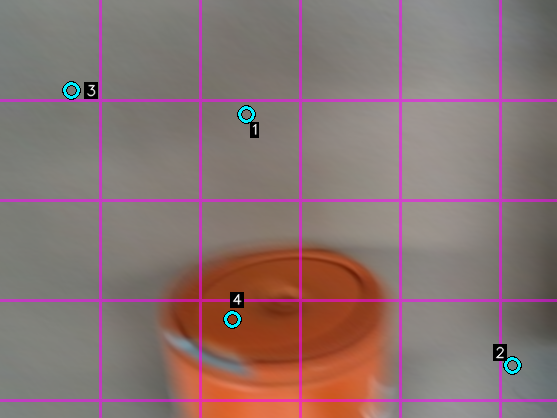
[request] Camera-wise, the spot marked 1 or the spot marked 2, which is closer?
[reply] The spot marked 1
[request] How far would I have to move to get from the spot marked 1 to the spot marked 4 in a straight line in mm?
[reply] 43 mm
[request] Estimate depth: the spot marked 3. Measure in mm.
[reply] 127 mm
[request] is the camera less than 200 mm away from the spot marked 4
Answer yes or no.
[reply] Yes
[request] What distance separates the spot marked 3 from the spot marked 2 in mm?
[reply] 131 mm
